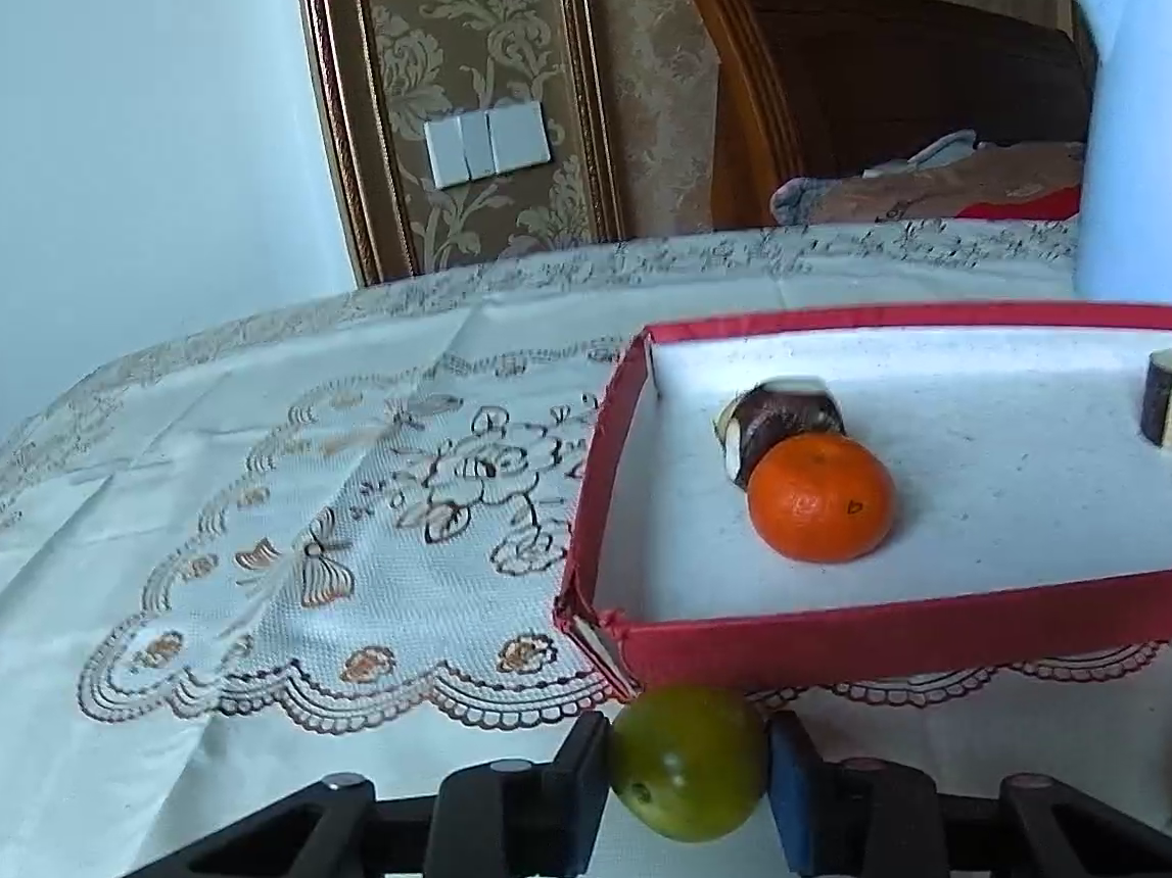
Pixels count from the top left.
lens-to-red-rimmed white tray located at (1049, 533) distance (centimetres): 23.6
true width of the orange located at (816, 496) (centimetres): 4.5
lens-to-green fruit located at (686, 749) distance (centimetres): 13.5
